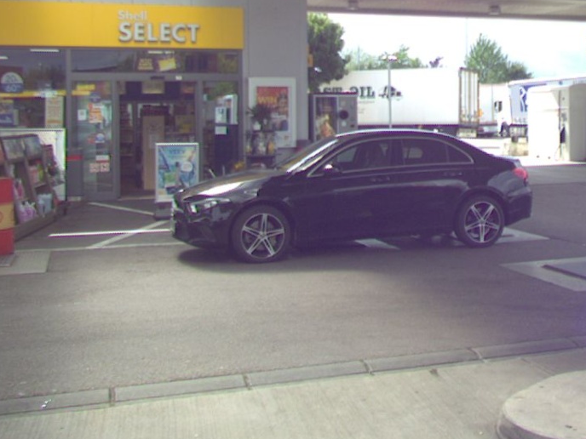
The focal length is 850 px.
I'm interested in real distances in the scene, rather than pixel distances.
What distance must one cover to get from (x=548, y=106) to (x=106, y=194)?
52.9ft

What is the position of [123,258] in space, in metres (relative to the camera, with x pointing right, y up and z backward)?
(-1.98, -0.42, -10.63)

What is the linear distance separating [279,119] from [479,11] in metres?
13.3

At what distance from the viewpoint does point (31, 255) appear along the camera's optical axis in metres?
10.7

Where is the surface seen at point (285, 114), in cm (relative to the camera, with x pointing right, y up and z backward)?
(-12, 205, -1716)

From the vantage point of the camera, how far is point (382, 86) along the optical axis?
147 ft

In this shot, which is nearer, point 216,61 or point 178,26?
point 178,26

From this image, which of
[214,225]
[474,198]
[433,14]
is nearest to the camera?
[214,225]

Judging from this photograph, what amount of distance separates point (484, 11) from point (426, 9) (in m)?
2.12

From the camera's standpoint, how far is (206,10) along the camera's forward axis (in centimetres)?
1668

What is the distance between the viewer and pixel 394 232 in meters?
10.0

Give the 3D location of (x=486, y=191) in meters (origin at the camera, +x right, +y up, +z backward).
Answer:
(2.44, 0.32, -10.53)

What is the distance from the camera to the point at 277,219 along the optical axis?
32.1 feet

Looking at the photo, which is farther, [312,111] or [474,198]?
[312,111]

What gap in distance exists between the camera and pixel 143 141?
18815 mm

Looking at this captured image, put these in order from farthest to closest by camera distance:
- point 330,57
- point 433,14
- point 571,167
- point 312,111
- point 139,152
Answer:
1. point 330,57
2. point 433,14
3. point 571,167
4. point 139,152
5. point 312,111

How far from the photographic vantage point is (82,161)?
15984mm

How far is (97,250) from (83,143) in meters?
6.25

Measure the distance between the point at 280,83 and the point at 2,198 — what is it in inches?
299

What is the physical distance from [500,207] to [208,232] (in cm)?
353

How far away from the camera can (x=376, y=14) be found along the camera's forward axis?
27.9 metres

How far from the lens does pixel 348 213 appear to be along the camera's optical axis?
9926mm

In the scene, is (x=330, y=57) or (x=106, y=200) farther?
(x=330, y=57)
